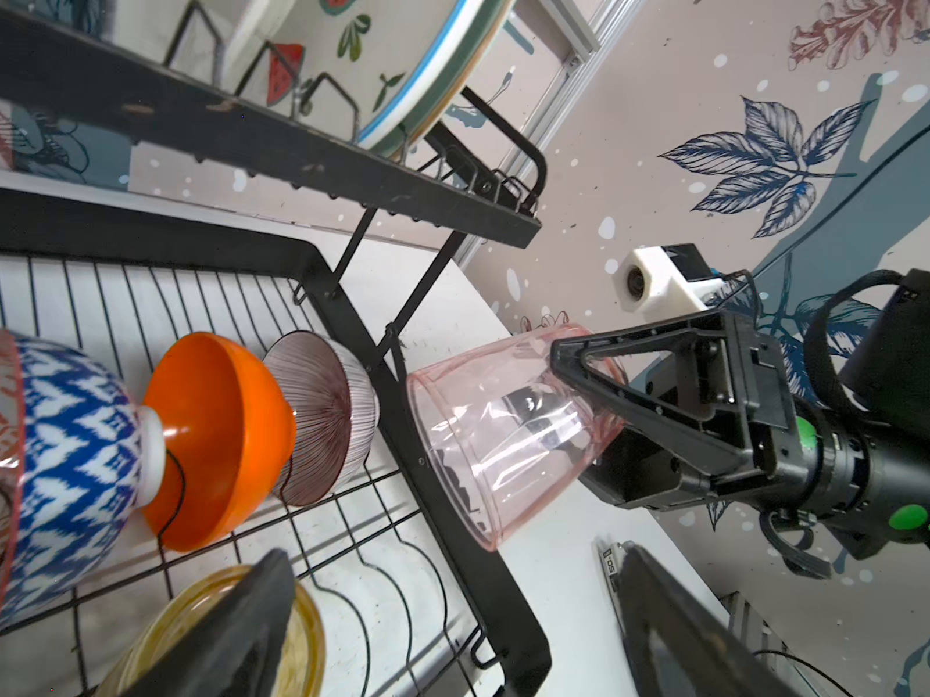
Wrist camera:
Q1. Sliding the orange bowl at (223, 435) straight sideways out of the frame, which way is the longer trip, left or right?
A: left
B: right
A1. B: right

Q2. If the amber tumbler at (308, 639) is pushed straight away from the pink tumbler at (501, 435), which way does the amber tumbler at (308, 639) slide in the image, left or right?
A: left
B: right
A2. A: left

